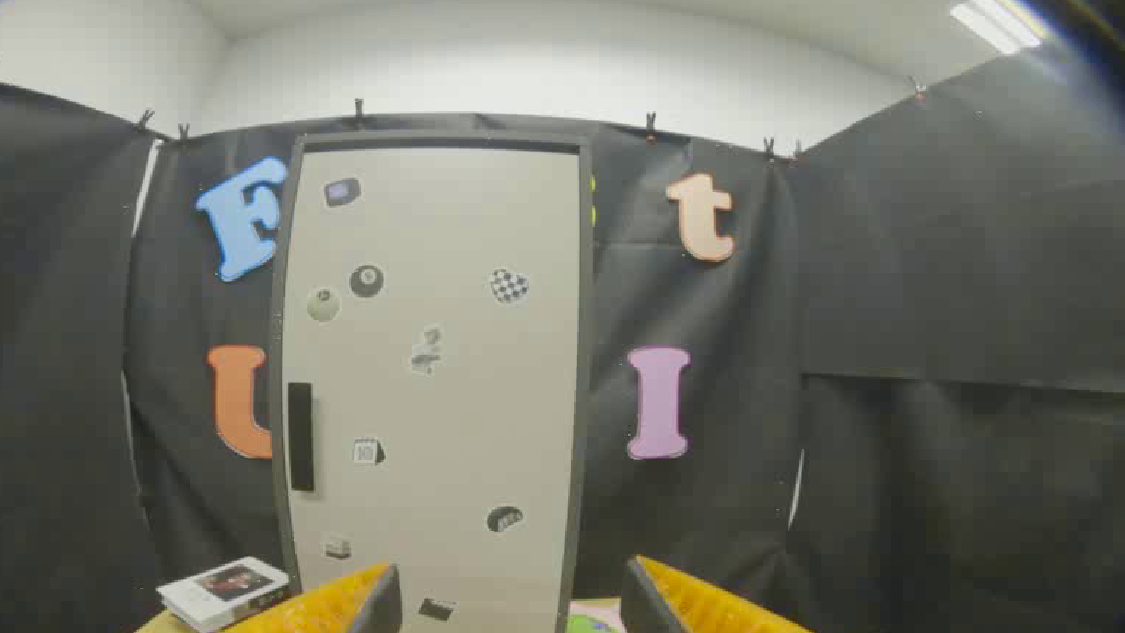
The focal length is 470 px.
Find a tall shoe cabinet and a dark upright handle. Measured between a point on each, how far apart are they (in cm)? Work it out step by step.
Tall shoe cabinet: pixel (437, 395), depth: about 55.3 cm
Dark upright handle: pixel (301, 434), depth: about 53.7 cm
Gap in the image plane: about 17.7 cm
Depth gap = 55.3 - 53.7 = 1.6 cm
Straight-line distance = sqrt(gap in the image plane^2 + depth gap^2) = sqrt(17.7^2 + 1.6^2) = 17.8 cm
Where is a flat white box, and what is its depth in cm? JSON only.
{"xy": [222, 592], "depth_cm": 65.2}
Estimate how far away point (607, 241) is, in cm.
111.8
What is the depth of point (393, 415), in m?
0.551
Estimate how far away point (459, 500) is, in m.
0.557
